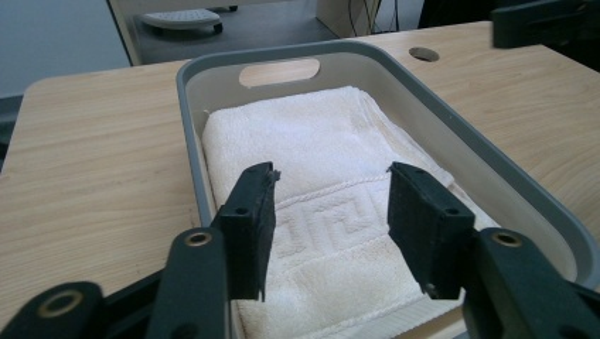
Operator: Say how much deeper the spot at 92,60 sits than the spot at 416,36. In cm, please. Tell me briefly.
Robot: About 63.7 cm.
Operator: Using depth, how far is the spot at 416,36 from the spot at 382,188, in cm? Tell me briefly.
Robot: Estimated: 44.4 cm.
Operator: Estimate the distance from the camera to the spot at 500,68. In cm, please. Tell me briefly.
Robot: 48.2 cm or so.
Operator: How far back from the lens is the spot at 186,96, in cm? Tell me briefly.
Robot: Around 23.8 cm.
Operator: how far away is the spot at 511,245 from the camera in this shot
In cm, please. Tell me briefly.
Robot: About 6.5 cm.
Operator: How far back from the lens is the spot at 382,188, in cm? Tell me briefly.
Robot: About 21.5 cm.
